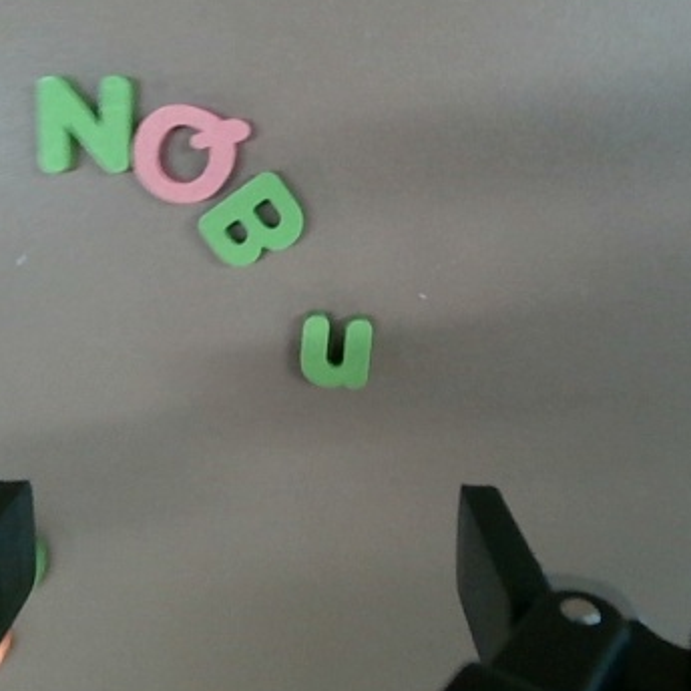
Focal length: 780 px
You point straight at the pink letter at pixel (181, 155) after moving 3 centimeters left and 8 centimeters up.
In the pointing direction, the distance still to close between the jaws and the pink letter at pixel (181, 155) is 10 centimeters.
